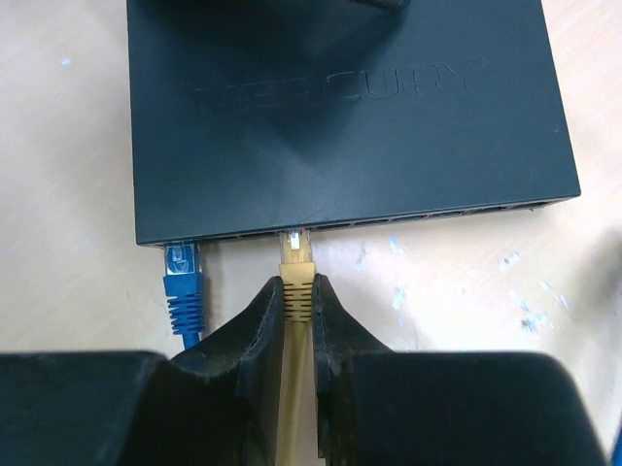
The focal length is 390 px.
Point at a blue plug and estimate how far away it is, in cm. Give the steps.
Pixel: (182, 256)
Endpoints: (167, 295), (202, 294)
Apparent span = √((202 - 167)² + (295 - 294)²) = 35 px
Physical span ≈ 1.2 cm
Distance = focal length · physical span / apparent span = 390 · 1.2 / 35 = 13.4 cm
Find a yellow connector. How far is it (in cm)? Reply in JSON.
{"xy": [296, 267], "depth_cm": 13.8}
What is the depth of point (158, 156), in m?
0.133
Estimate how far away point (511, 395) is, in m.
0.031
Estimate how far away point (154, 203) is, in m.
0.132
